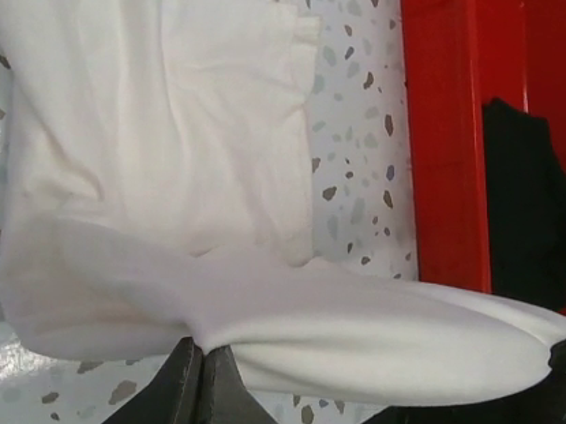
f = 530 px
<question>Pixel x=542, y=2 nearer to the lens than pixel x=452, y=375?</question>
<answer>no</answer>
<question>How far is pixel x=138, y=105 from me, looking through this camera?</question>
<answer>13.3 inches</answer>
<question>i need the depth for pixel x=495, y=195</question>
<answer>24.3 inches</answer>
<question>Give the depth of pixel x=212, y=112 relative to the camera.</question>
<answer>15.0 inches</answer>
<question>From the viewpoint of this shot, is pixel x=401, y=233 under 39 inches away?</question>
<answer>yes</answer>
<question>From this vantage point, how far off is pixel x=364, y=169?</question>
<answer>19.8 inches</answer>
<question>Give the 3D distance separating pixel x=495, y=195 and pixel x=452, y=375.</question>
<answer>17.9 inches</answer>
